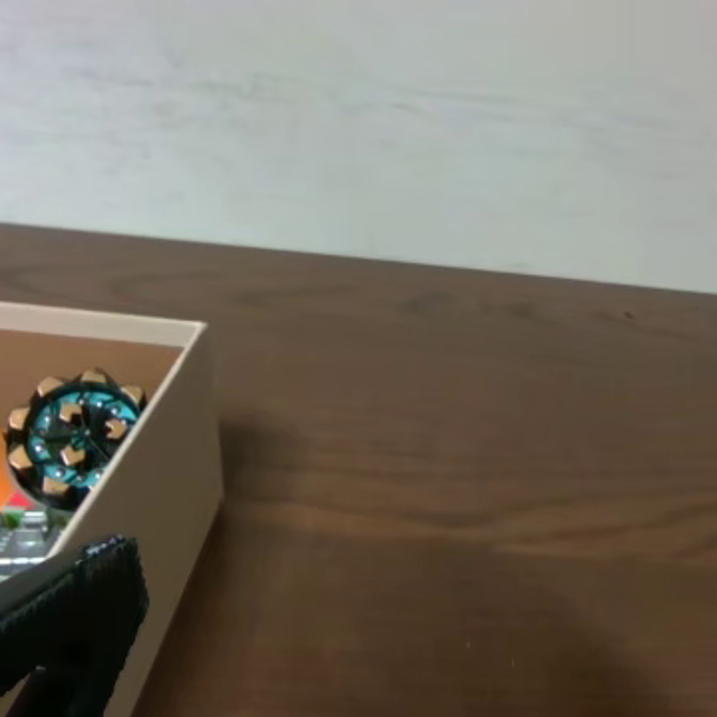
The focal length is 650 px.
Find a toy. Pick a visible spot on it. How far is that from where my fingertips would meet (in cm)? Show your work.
Where the fingertips would meet: at (437, 593), depth ≈ 9.5 cm
Toy: at (74, 421), depth ≈ 22.4 cm
Forward = object depth - fingertip depth = 22.4 - 9.5 = 12.9 cm
Right of the fingertips ≈ -12.7 cm
Down from the fingertips ≈ -1.2 cm
Distance = sqrt(forward^2 + right^2 + down^2) = sqrt(12.9^2 + (-12.7)^2 + (-1.2)^2) = 18.1 cm
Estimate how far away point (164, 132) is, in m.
0.556
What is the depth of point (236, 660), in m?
0.255
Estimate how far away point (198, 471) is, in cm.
28.0
